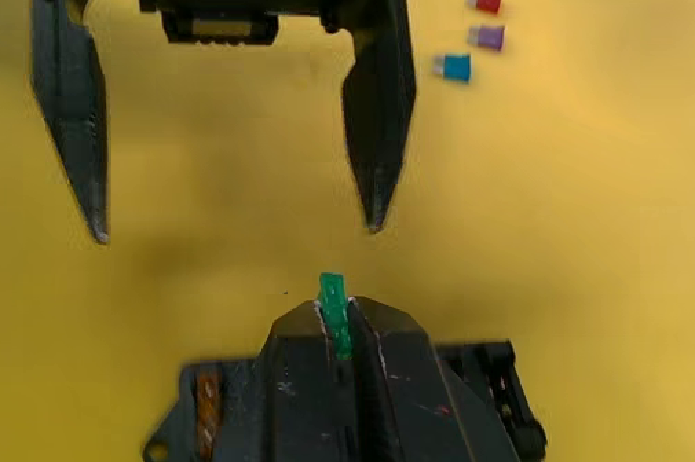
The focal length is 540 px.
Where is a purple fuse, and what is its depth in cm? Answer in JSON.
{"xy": [485, 37], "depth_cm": 28.0}
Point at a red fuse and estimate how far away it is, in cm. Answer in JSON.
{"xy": [485, 0], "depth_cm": 29.5}
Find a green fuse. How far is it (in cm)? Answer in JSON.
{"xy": [332, 296], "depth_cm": 10.4}
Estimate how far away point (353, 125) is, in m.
0.16
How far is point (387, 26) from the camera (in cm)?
14.3
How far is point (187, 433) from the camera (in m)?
0.14
